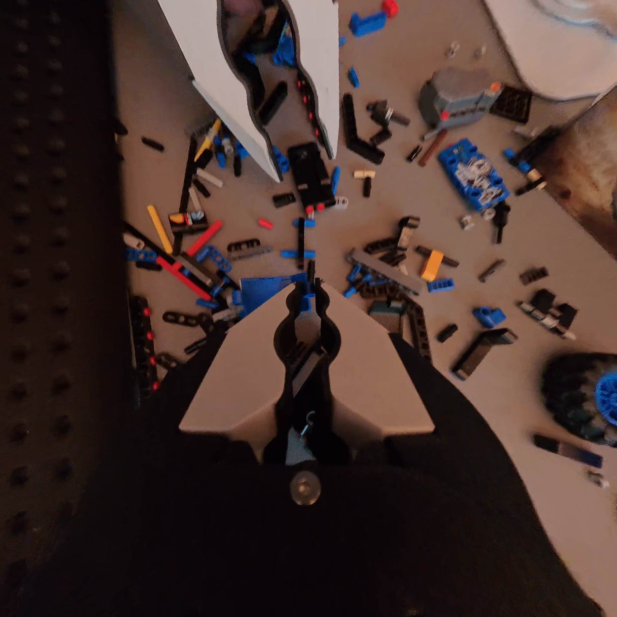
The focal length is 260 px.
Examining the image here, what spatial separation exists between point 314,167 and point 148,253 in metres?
0.133

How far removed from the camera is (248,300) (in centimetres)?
15.1

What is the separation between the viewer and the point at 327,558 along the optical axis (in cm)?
4.1

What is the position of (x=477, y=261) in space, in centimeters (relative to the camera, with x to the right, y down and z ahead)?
(12.6, -3.5, 19.3)

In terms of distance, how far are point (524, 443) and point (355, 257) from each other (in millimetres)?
164

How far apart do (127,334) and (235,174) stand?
0.441 ft

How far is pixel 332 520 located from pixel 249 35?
32.5 centimetres

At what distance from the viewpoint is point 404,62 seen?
22.8 centimetres

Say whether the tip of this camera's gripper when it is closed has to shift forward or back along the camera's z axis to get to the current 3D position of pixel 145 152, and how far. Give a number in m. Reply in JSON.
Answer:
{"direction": "forward", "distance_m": 0.046}

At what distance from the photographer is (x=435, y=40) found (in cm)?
23.4

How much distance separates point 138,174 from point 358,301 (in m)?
0.190

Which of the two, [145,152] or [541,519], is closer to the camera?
[541,519]

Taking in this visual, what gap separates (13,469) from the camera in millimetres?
135

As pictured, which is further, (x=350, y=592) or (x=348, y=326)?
(x=348, y=326)

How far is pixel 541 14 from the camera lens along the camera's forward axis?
0.240m

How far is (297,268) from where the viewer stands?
0.186 metres

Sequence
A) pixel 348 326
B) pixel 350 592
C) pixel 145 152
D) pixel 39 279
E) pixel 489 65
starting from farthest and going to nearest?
pixel 489 65 → pixel 145 152 → pixel 39 279 → pixel 348 326 → pixel 350 592

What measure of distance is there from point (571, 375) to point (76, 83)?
381 millimetres

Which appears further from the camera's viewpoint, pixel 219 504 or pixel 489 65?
pixel 489 65

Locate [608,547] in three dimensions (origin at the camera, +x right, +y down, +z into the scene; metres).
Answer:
(0.182, 0.145, 0.157)

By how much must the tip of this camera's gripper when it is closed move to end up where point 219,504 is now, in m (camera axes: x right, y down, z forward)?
(-0.017, 0.050, -0.105)

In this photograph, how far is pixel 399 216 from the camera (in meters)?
0.198

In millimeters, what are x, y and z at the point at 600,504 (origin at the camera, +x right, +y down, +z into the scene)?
(183, 122, 162)

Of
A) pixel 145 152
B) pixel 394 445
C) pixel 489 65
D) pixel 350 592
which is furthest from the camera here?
pixel 489 65

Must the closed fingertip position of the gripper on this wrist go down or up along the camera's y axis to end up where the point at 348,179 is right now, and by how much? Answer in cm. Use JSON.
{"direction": "up", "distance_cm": 8.6}

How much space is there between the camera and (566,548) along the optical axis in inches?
6.15

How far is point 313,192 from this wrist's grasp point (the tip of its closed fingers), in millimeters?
77
